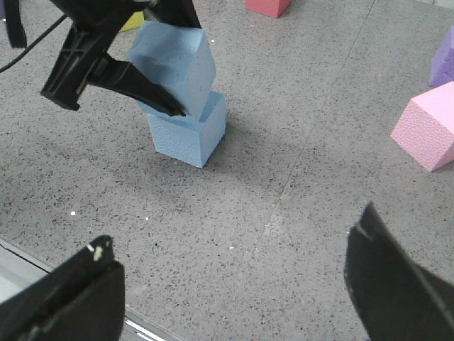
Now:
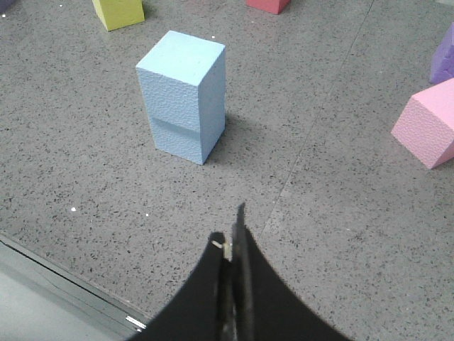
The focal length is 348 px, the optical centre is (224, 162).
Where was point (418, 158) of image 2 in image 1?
[418, 161]
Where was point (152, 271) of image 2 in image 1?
[152, 275]
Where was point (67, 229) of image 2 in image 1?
[67, 233]
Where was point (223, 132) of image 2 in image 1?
[223, 136]
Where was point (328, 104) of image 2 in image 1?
[328, 108]
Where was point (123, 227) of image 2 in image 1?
[122, 231]
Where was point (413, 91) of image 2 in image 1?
[412, 94]
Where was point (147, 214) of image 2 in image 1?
[146, 218]
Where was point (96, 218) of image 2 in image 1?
[95, 222]
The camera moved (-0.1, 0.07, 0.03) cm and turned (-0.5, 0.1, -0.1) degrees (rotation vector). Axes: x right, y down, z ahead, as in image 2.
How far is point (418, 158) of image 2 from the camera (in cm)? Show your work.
Match in image 1: (418, 161)
Lens distortion: small
Without the rotation = (418, 161) rotated by (0.5, -0.1, 0.1) degrees = (417, 158)
Shift in x = 417 − 418 = -1 px, too small to triangulate
Depth by eye ≈ 38.8 cm
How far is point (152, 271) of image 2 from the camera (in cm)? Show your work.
Match in image 1: (152, 275)
Lens distortion: small
Without the rotation = (152, 275) rotated by (0.5, -0.1, 0.1) degrees = (151, 272)
Shift in x = 151 − 152 = -1 px, too small to triangulate
Depth by eye ≈ 31.1 cm
